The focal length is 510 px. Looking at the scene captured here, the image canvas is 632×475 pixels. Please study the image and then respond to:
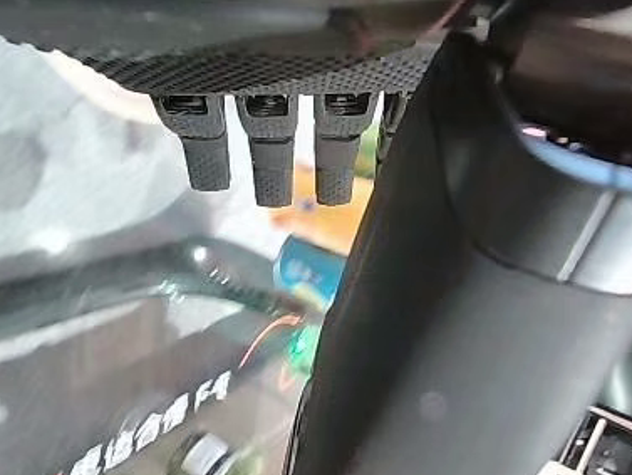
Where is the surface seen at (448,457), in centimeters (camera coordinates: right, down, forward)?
(1.8, 3.0, 6.9)

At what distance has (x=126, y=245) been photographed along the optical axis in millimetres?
367

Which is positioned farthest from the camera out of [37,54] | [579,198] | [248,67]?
[37,54]

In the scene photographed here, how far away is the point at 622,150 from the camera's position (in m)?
0.058

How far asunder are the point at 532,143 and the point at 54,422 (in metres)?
0.406

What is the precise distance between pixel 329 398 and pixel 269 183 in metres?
0.119

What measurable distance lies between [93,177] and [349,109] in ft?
0.789

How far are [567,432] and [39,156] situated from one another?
0.300 m

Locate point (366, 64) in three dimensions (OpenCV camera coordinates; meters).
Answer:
(0.008, -0.028, 0.083)

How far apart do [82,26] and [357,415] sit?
2.42 inches

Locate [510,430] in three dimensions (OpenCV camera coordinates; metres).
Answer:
(0.025, 0.024, 0.065)

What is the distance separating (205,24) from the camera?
0.199 ft

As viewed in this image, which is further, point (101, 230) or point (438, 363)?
point (101, 230)

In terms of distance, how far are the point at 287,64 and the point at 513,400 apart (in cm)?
5.7

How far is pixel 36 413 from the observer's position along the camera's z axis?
0.350 meters

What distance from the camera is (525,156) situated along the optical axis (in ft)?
0.154

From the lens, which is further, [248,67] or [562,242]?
[248,67]

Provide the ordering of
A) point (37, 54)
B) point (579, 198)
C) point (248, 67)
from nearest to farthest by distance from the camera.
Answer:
point (579, 198) < point (248, 67) < point (37, 54)

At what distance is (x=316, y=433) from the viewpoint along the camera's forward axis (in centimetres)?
8.0

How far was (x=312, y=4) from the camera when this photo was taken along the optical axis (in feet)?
0.180

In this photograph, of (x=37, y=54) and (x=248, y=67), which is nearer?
(x=248, y=67)

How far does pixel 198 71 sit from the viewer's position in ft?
0.276

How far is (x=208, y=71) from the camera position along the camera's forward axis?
0.084 meters
